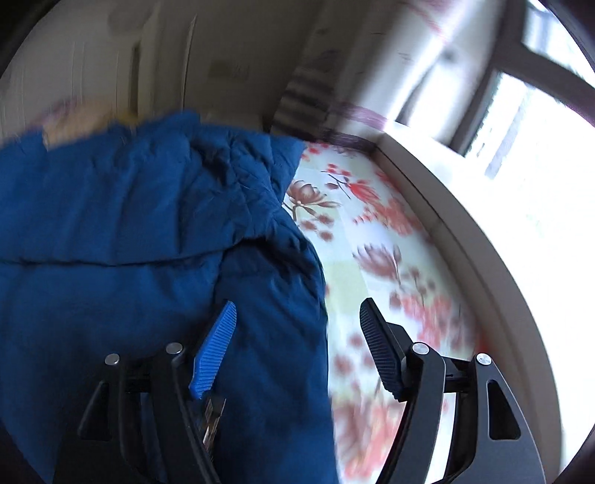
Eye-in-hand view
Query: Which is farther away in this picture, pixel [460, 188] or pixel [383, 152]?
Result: pixel [383, 152]
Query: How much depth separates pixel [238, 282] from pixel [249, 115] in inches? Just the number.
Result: 29.7
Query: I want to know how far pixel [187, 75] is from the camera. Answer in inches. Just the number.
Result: 28.8
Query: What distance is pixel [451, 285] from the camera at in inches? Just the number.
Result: 9.1
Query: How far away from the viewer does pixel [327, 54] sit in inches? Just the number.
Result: 22.4
